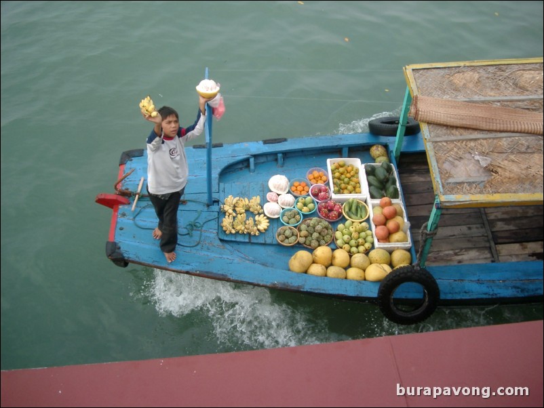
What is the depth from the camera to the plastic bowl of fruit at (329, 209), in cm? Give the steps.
Edges: (316, 210), (342, 210)
True span across the view ≈ 31.3 cm
Apparent span = 342 - 316 = 26 px
Focal length ≈ 440 px
Distance from the camera = focal length * true span / apparent span = 440 * 31.3 / 26 = 529.7 cm
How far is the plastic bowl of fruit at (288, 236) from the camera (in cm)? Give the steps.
Edges: (275, 235), (299, 235)
True span across the view ≈ 27.9 cm
Apparent span = 299 - 275 = 24 px
Distance from the camera = focal length * true span / apparent span = 440 * 27.9 / 24 = 511.5 cm
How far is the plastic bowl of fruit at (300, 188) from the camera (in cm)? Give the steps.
Edges: (289, 187), (309, 187)
True span across the view ≈ 25.7 cm
Apparent span = 309 - 289 = 20 px
Distance from the camera = focal length * true span / apparent span = 440 * 25.7 / 20 = 565.4 cm
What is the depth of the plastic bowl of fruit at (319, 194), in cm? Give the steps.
Edges: (309, 193), (330, 193)
True span across the view ≈ 27.1 cm
Apparent span = 330 - 309 = 21 px
Distance from the camera = focal length * true span / apparent span = 440 * 27.1 / 21 = 567.8 cm
